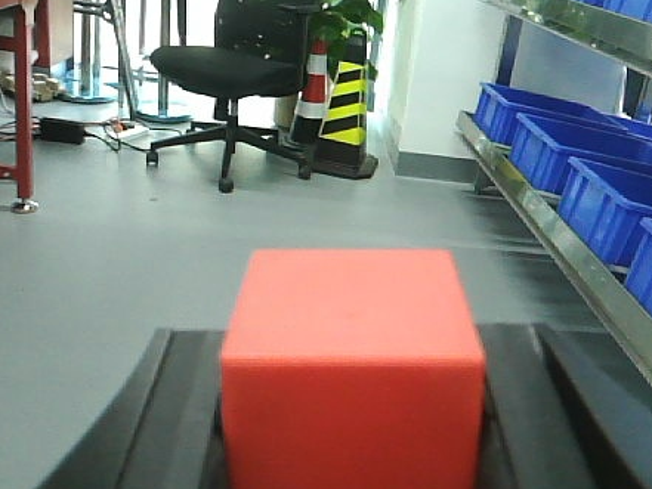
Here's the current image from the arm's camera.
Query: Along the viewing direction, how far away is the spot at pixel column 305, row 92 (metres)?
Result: Approx. 3.338 m.
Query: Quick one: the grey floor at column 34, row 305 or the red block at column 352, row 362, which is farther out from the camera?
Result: The grey floor.
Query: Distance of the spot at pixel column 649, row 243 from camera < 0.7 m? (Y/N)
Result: N.
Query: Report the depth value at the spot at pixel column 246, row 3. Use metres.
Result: Approx. 3.041 m.
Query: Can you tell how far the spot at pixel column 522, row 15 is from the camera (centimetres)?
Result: Approx. 235.3 cm.
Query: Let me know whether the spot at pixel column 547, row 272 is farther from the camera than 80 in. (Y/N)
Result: Y.
